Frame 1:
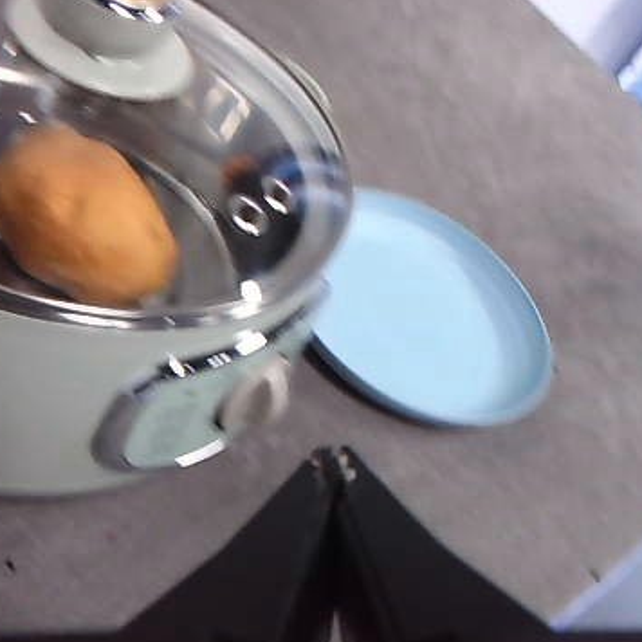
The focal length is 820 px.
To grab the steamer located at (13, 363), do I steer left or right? left
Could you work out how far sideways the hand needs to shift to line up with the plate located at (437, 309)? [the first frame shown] right by 73 mm
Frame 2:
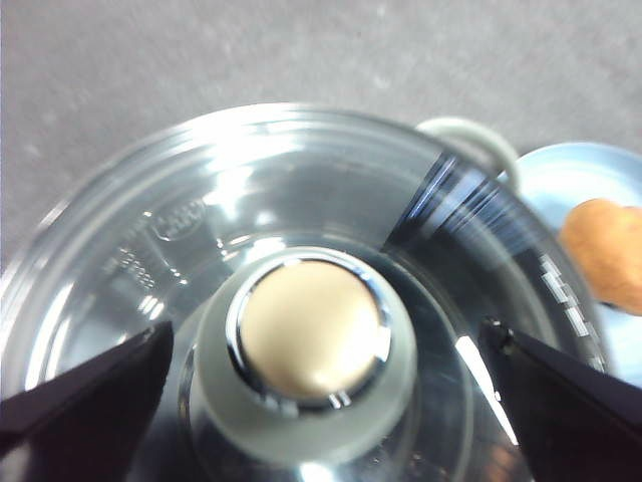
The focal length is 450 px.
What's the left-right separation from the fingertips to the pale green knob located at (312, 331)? left by 4 mm
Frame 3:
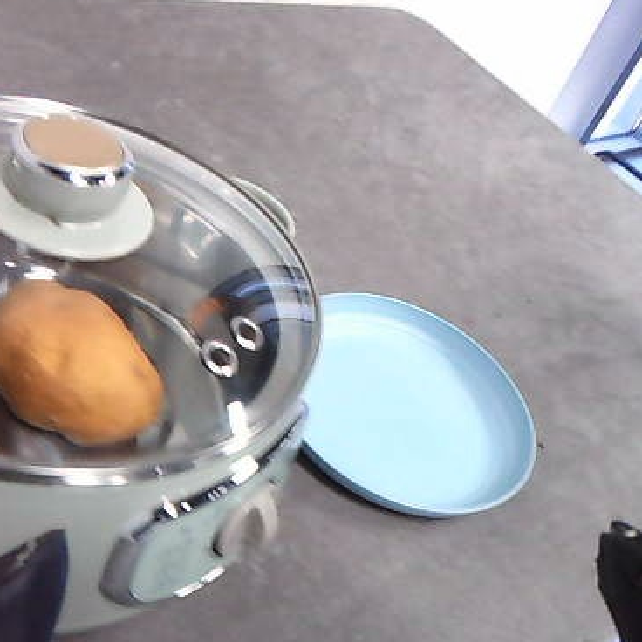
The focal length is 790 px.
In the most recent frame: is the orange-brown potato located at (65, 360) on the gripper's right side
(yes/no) no
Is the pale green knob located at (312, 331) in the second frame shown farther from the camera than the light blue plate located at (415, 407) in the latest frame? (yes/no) no
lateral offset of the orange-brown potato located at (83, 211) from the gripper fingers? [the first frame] left by 105 mm
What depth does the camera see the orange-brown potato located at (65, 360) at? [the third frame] approx. 358 mm
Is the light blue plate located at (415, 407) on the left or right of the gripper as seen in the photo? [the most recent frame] right
